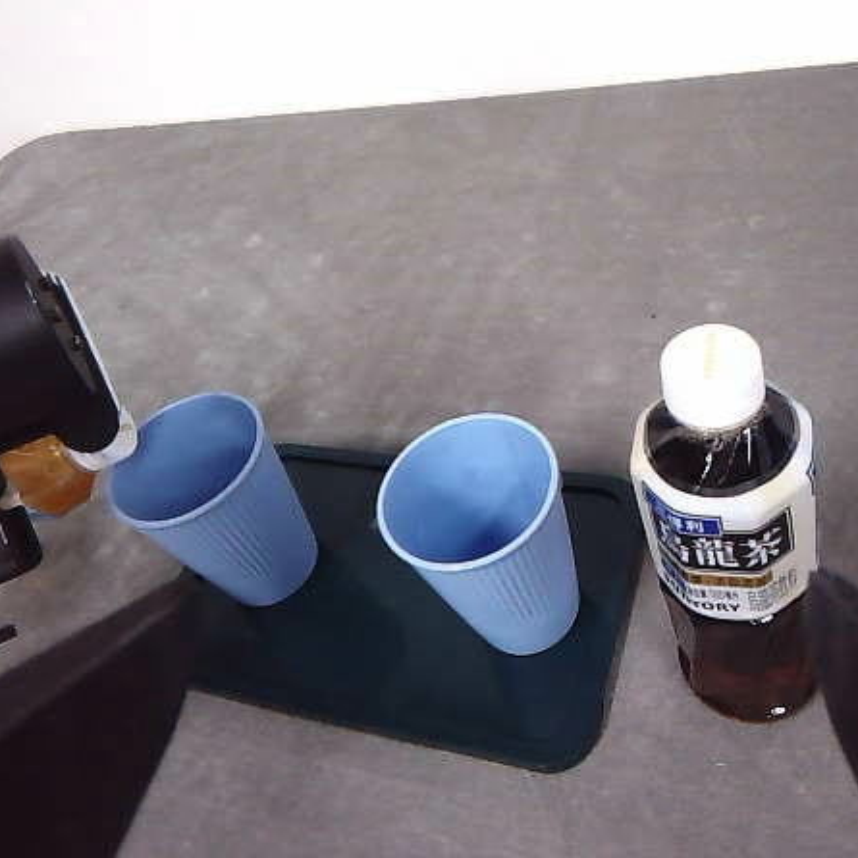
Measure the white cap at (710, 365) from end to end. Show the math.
Actual size ≈ 3.3 cm
Opposite edges: (706, 324), (718, 428)
Size in the image = √((718 − 706)² + (428 − 324)²) = 105 px
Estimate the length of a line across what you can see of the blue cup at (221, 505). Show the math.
Actual size ≈ 7.3 cm
Opposite edges: (183, 560), (269, 439)
Size in the image = √((269 − 183)² + (560 − 439)²) = 148 px
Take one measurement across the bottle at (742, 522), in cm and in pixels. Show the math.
Actual size ≈ 5.6 cm
Opposite edges: (644, 522), (814, 522)
Size in the image = 814 − 644 = 170 px
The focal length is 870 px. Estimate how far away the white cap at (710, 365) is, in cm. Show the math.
Distance = focal length × actual size ÷ size in the image = 870 × 3.3 ÷ 105 = 27.3 cm
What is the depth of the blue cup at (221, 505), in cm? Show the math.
Distance = focal length × actual size ÷ size in the image = 870 × 7.3 ÷ 148 = 42.9 cm
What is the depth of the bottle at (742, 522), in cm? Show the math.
Distance = focal length × actual size ÷ size in the image = 870 × 5.6 ÷ 170 = 28.7 cm
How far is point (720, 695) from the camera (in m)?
0.381
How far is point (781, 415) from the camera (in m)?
0.280
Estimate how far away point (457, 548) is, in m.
0.438
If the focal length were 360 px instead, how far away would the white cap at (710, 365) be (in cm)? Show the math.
Distance = focal length × actual size ÷ size in the image = 360 × 3.3 ÷ 105 = 11.3 cm
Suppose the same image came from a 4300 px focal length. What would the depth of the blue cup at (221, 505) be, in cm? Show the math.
Distance = focal length × actual size ÷ size in the image = 4300 × 7.3 ÷ 148 = 212.1 cm
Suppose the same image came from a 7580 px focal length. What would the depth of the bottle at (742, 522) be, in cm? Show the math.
Distance = focal length × actual size ÷ size in the image = 7580 × 5.6 ÷ 170 = 249.7 cm
